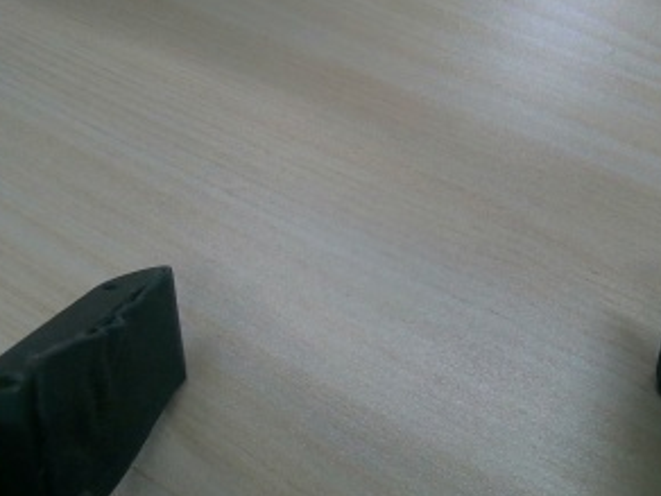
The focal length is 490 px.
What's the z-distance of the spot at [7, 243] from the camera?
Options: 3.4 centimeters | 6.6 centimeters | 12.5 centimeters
12.5 centimeters
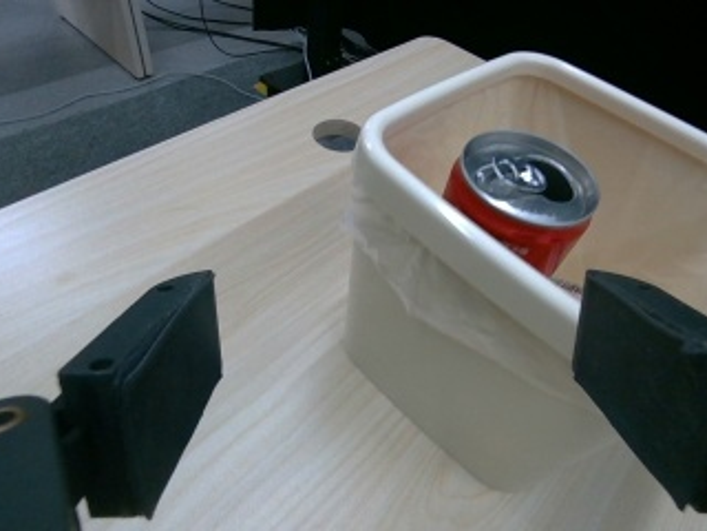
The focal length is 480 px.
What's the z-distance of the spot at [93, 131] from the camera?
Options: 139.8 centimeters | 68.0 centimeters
139.8 centimeters
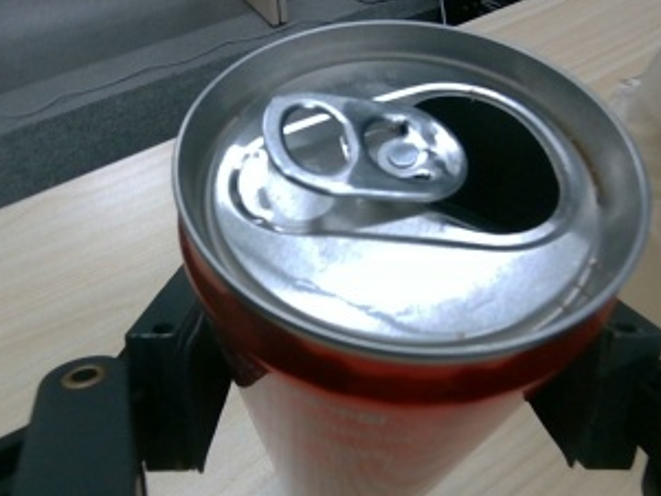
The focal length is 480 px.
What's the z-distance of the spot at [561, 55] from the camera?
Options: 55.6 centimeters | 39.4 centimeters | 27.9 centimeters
39.4 centimeters
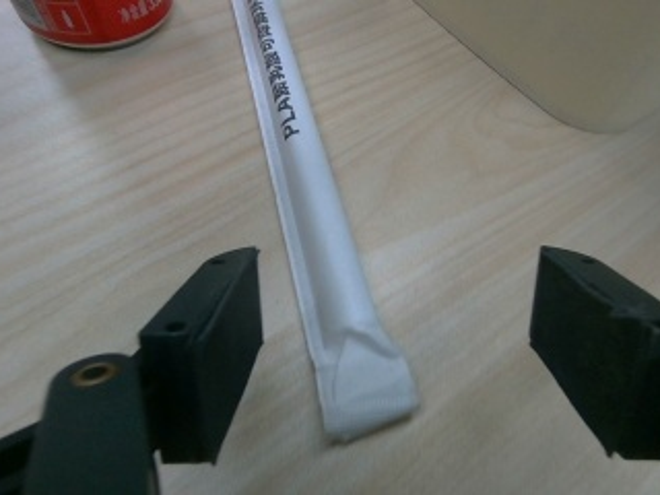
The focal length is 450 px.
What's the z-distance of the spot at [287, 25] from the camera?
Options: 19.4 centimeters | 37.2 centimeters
19.4 centimeters
